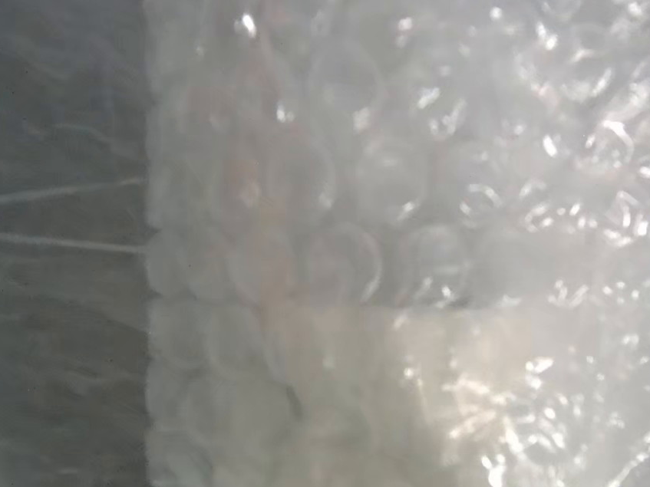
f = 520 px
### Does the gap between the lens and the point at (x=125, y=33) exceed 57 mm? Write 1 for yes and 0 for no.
1

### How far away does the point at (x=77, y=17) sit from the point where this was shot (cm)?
10.3

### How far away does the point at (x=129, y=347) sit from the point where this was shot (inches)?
4.1

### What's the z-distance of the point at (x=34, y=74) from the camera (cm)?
10.1

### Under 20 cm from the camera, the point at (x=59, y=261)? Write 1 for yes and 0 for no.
1

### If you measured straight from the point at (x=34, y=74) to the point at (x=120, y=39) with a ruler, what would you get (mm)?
15

